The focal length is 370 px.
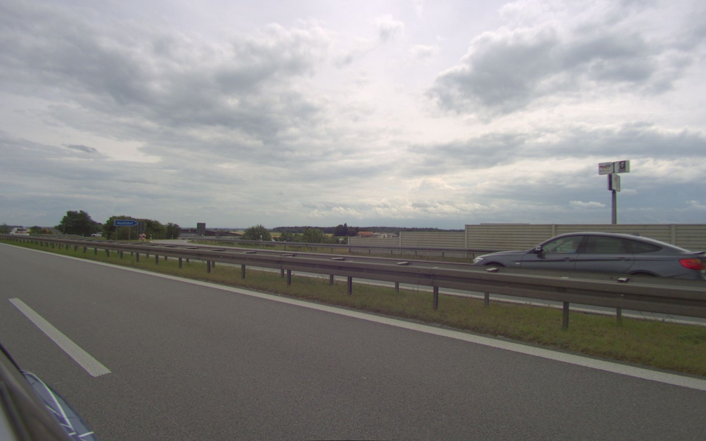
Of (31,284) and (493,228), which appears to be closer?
(31,284)

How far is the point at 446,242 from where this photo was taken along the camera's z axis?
79.9ft

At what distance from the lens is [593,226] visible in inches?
750

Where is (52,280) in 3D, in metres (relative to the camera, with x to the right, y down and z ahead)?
(-8.68, 1.75, 10.80)

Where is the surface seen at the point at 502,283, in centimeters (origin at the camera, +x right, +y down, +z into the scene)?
(228, 92, 539)

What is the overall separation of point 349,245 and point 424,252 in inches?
300

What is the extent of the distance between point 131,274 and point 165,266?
2154 mm

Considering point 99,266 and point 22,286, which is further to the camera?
point 99,266

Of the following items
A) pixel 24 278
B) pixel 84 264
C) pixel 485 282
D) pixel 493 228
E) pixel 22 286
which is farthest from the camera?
pixel 493 228

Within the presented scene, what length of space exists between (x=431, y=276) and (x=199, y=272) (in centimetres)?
906

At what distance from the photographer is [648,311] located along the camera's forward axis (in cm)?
421

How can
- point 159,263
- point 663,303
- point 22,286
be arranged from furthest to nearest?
point 159,263 → point 22,286 → point 663,303

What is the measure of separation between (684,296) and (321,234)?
2036 inches

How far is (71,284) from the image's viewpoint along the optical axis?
9.69m

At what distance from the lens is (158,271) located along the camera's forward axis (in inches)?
499

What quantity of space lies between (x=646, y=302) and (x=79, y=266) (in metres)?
17.8

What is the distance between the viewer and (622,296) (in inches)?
175

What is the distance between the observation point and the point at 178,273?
1179 centimetres

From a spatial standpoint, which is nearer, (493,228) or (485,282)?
(485,282)

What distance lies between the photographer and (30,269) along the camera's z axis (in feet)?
45.6

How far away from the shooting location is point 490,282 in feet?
18.0

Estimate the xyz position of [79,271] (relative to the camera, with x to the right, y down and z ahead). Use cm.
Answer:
(-960, 180, 1314)

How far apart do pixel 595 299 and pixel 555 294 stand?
0.44 meters
